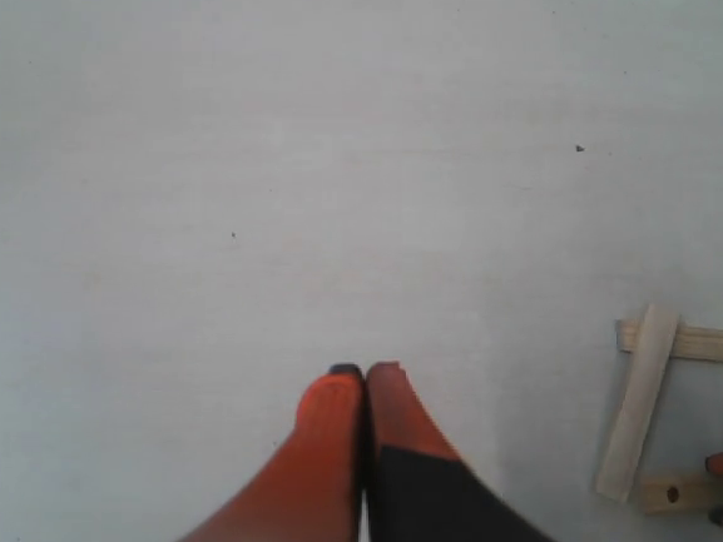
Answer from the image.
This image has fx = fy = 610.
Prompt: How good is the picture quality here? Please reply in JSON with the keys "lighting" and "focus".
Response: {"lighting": "soft and rather dim", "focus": "slightly soft overall, with the nearest parts of the gripper blurred"}

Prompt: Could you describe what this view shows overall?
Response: The view looks down on a pale, mostly bare surface with a few small dark specks. Orange-red and dark gripper fingers reach in from the bottom edge. At the lower right, several light wooden pieces lie together, partly cut off by the edge of the photo.

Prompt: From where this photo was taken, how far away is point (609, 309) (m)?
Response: 0.366 metres

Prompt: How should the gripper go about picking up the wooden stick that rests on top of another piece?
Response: Grip it gently across its narrow width and lift it straight up so the pieces near it aren't disturbed.

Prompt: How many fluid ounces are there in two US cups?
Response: Two US cups hold 16 US fluid ounces.

